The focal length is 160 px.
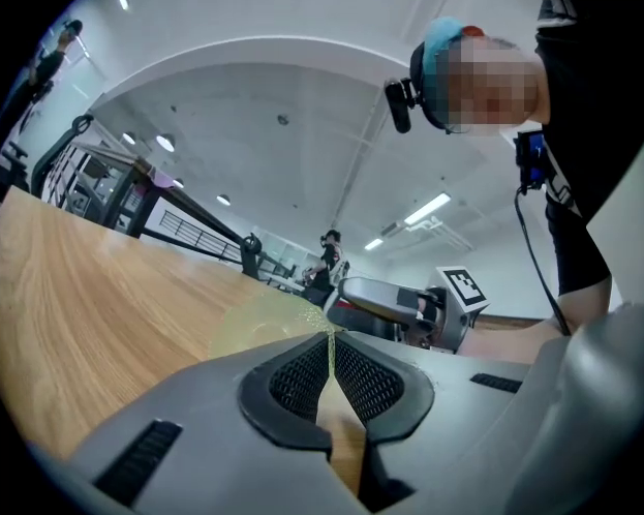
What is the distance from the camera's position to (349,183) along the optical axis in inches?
140.08

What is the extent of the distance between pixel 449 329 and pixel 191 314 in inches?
14.00

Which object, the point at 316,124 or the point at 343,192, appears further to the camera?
the point at 343,192

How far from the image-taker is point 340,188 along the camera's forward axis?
3.955 metres

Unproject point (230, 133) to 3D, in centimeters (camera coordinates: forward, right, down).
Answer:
(308.9, -240.9, -319.4)

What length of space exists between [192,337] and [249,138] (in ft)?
14.926

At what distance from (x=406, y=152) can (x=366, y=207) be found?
2042mm

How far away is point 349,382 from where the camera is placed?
0.086m

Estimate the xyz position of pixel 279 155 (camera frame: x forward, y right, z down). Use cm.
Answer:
(349.1, -109.0, -258.5)

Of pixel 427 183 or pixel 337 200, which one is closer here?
pixel 427 183

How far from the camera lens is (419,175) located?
2.496m

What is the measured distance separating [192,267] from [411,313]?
690mm

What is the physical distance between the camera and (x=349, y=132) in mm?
2364

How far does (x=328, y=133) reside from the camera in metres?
2.527

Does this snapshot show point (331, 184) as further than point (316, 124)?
Yes

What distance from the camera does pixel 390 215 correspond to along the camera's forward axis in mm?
4054

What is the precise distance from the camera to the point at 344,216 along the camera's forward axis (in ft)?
16.799

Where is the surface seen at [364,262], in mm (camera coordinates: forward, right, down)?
(6308, 1753, 195)

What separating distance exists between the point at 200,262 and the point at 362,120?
2.965m

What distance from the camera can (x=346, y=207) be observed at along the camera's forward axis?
4.571 m

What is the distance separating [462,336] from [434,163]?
10.490 ft

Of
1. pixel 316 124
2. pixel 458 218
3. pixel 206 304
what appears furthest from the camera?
pixel 458 218

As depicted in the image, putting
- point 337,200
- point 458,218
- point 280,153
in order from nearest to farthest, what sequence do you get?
1. point 458,218
2. point 280,153
3. point 337,200
